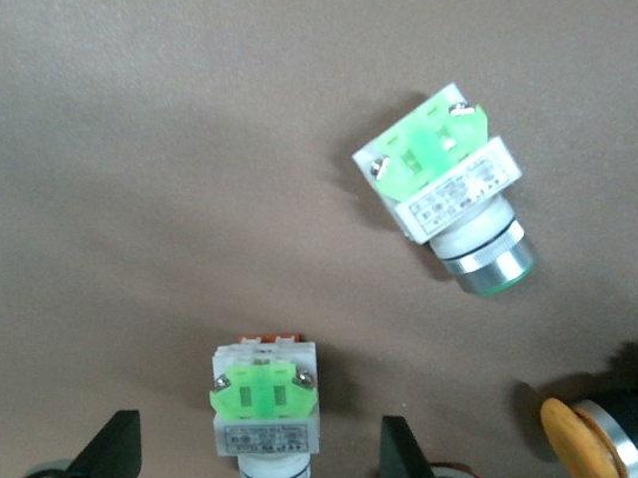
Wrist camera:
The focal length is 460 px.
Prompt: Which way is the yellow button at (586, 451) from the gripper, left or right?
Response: right

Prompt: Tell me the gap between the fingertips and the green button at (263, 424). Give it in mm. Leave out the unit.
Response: 16

